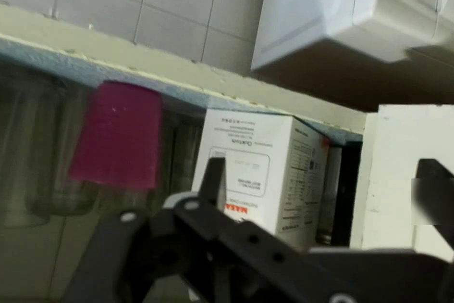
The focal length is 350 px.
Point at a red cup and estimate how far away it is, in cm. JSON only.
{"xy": [118, 134], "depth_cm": 29.0}
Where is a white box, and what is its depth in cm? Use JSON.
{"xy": [245, 158], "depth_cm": 33.0}
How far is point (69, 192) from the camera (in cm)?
37.6
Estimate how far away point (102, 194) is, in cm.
42.3
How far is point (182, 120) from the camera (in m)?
0.49
